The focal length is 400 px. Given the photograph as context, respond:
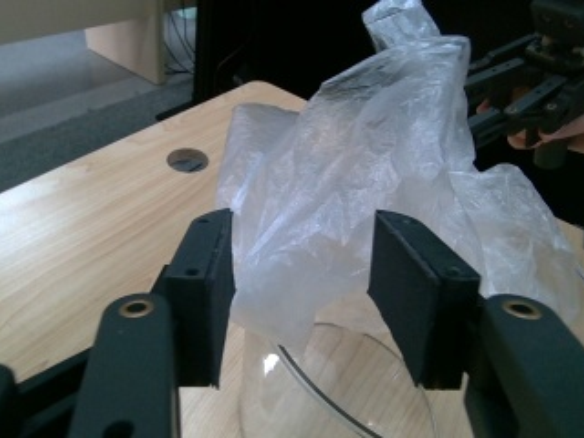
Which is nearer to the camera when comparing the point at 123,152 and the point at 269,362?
the point at 269,362

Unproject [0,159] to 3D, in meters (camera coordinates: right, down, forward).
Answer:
(-1.033, -0.211, 1.335)

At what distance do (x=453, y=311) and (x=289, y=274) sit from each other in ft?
0.325

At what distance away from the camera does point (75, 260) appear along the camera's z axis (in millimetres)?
334

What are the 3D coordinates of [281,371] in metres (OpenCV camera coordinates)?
(-0.008, 0.115, 0.299)

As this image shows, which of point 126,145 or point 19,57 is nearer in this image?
point 126,145

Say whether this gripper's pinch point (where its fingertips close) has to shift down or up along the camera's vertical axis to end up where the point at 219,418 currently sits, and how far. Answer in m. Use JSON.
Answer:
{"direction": "down", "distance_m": 0.129}

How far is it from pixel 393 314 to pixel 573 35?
29.3 centimetres

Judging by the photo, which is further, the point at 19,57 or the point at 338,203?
the point at 19,57

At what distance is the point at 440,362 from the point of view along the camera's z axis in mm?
77

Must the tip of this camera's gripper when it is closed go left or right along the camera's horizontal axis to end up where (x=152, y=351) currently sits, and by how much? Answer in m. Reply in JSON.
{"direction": "left", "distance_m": 0.023}

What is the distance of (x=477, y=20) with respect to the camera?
3.336 ft

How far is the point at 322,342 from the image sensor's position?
1.065ft

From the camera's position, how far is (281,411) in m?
0.278

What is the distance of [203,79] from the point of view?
5.210 ft

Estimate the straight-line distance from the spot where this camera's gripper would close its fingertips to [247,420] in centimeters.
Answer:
20.6

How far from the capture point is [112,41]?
1951 mm

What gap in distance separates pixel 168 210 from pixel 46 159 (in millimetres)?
1261

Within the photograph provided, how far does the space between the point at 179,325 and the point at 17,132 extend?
1.771 meters

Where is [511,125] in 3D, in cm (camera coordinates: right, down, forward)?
(14.9, -6.4, 27.8)

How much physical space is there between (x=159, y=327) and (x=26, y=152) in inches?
65.04

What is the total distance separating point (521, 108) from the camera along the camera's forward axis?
271 mm

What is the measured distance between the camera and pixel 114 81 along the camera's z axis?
1.875 meters

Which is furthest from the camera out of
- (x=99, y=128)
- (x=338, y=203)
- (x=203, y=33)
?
(x=99, y=128)

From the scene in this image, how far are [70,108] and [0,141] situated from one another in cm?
33.1

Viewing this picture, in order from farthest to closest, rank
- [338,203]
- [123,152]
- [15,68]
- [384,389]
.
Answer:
[15,68]
[123,152]
[384,389]
[338,203]

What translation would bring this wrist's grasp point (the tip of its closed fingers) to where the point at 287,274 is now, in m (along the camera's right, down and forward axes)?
(-0.005, 0.016, 0.054)
